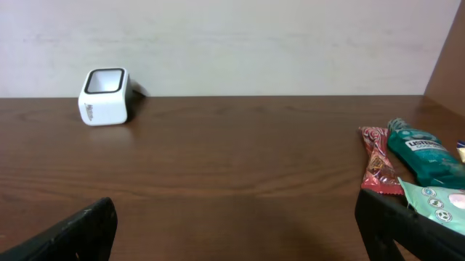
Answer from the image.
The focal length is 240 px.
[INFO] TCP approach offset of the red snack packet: 197 millimetres
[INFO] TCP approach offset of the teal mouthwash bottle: 253 millimetres
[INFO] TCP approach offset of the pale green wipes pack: 141 millimetres
